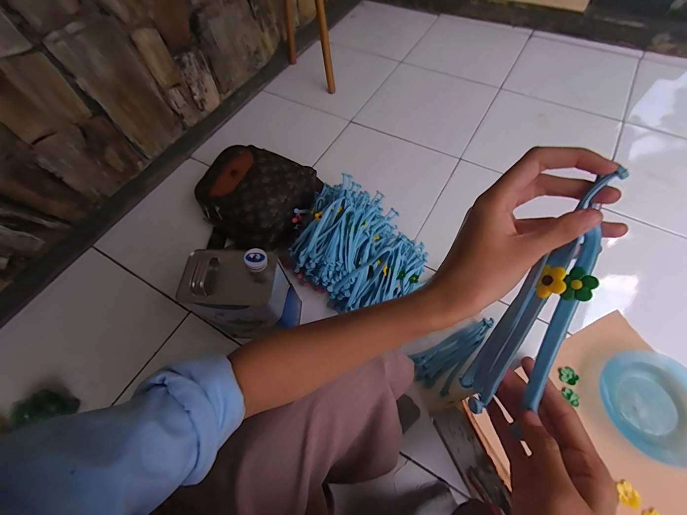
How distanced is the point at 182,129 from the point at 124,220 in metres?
0.33

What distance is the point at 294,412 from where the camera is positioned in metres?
0.29

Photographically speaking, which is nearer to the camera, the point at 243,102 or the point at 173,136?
the point at 173,136

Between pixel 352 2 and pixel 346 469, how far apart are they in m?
1.68

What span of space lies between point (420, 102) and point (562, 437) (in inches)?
42.65

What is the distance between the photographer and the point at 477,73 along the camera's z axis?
1.11 m

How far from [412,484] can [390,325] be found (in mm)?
518

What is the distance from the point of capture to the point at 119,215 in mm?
865

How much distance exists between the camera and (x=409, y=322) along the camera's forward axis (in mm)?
211

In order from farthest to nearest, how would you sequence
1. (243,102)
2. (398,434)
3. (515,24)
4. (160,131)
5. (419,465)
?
(515,24)
(243,102)
(160,131)
(419,465)
(398,434)

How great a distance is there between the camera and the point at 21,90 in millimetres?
610

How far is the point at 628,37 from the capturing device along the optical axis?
1.09 metres

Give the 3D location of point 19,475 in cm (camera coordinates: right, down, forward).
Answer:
(-16.0, 10.7, 15.1)

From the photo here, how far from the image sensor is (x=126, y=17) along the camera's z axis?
2.423 ft

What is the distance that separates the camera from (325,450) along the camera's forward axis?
0.997 feet

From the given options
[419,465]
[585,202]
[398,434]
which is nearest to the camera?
[585,202]

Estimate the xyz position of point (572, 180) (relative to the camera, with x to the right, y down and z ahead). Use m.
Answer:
(0.156, -0.052, 0.209)

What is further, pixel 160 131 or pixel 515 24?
pixel 515 24

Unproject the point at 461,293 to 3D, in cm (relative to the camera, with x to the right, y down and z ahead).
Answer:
(7.6, 2.3, 19.7)

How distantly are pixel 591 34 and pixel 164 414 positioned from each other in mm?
1680

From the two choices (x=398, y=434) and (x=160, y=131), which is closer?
(x=398, y=434)

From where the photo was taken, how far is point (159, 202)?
93.3 cm

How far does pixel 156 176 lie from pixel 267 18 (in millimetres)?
670
